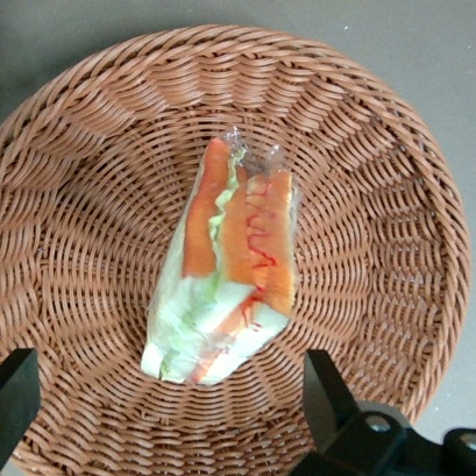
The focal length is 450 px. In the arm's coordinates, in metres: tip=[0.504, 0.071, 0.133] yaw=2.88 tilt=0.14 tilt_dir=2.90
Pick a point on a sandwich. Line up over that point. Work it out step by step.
Sandwich: pixel (225, 263)
Spot straight below the gripper: (168, 320)
Offset right in the picture ≈ 0.022 m
Offset up in the picture ≈ 0.031 m
Picture right, in the arm's axes = (cos(yaw), sin(yaw)) = (cos(2.88), sin(2.88)) = (-0.966, 0.259)
Picture up, in the arm's axes = (-sin(yaw), cos(yaw)) = (-0.259, -0.966)
Move = offset right × picture right + offset up × picture up = 0.022 × (-0.966, 0.259) + 0.031 × (-0.259, -0.966) = (-0.029, -0.024) m
New position = tip + move = (0.504, 0.071) + (-0.029, -0.024) = (0.475, 0.047) m
Distance to move = √((-0.029)² + (-0.024)²) = 0.038 m
Lined up already (within 0.02 m)? 0.038 ≥ 0.02, so no
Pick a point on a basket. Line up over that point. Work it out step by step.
Basket: pixel (64, 218)
Spot straight below the gripper: (168, 320)
Offset right in the picture ≈ -0.055 m
Offset up in the picture ≈ 0.032 m
Picture right, in the arm's axes = (cos(yaw), sin(yaw)) = (cos(2.88), sin(2.88)) = (-0.966, 0.259)
Picture up, in the arm's axes = (-sin(yaw), cos(yaw)) = (-0.259, -0.966)
Move = offset right × picture right + offset up × picture up = -0.055 × (-0.966, 0.259) + 0.032 × (-0.259, -0.966) = (0.045, -0.045) m
New position = tip + move = (0.504, 0.071) + (0.045, -0.045) = (0.549, 0.026) m
Distance to move = √(0.045² + (-0.045)²) = 0.064 m
Lined up already (within 0.02 m)? 0.064 ≥ 0.02, so no
